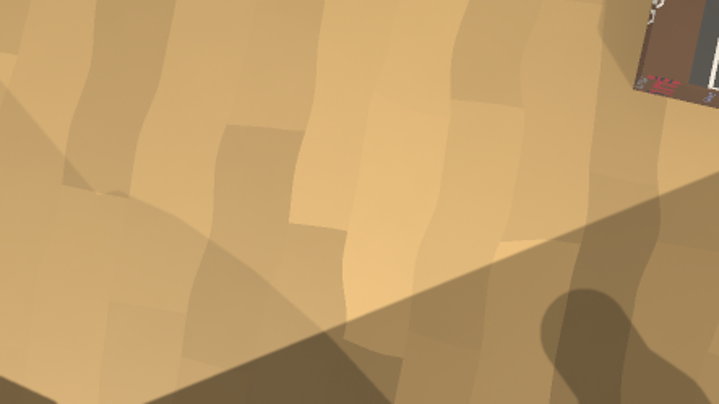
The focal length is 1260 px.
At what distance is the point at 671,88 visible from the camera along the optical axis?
1.591 feet

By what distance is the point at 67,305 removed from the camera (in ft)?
1.626

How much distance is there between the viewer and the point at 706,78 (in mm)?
477

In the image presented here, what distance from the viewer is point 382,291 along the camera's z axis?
1.607ft

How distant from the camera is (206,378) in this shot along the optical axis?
488mm
